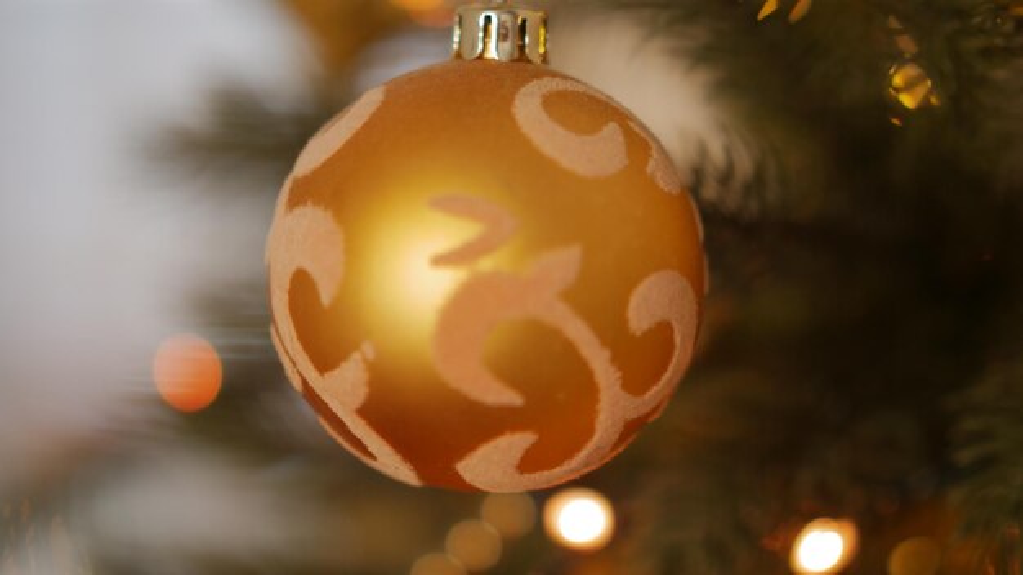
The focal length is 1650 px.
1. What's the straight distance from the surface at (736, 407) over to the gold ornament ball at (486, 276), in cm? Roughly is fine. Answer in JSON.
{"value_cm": 14}
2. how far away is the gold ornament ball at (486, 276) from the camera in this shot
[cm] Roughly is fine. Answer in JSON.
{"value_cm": 26}
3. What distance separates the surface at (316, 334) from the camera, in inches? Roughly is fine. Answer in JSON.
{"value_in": 11}
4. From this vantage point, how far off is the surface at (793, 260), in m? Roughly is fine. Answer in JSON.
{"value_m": 0.37}
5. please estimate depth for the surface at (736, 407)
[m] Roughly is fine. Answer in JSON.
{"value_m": 0.38}
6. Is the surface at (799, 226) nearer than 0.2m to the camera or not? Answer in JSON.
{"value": false}
